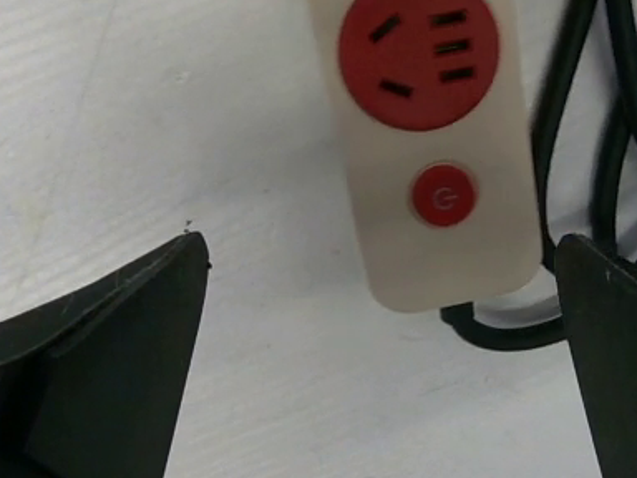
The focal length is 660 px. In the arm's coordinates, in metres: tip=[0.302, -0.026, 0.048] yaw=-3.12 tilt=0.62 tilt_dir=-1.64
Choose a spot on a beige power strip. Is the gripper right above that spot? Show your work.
Beige power strip: at (423, 266)
Where the gripper would land: (375, 220)
Error right in the image ≈ 0.013 m
Error up in the image ≈ -0.013 m
Image right, in the arm's axes = (cos(yaw), sin(yaw)) = (cos(-3.12), sin(-3.12)) = (-1.000, -0.022)
Image up, in the arm's axes = (-sin(yaw), cos(yaw)) = (0.022, -1.000)
Move = error right × image right + error up × image up = 0.013 × (-1.000, -0.022) + (-0.013) × (0.022, -1.000) = (-0.013, 0.013) m
Target = tip + move = (0.302, -0.026) + (-0.013, 0.013) = (0.289, -0.013) m
Distance to move = √((-0.013)² + 0.013²) = 0.018 m
Lined up (within 0.02 m)? 0.018 < 0.02, so yes
